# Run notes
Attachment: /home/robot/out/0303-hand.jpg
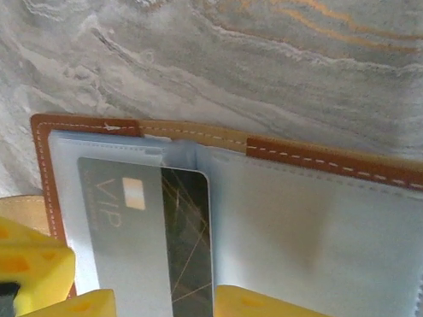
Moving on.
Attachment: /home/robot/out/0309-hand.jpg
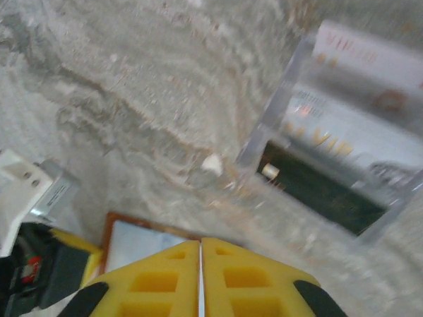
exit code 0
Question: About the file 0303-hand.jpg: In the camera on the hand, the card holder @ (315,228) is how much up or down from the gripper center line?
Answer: Up by 0.7 in

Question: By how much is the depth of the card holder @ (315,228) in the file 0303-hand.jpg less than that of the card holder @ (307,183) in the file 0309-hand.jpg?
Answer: 3.8 in

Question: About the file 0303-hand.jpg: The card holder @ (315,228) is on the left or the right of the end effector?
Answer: Right

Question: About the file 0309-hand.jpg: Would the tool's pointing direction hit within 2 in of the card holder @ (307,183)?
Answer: Nope

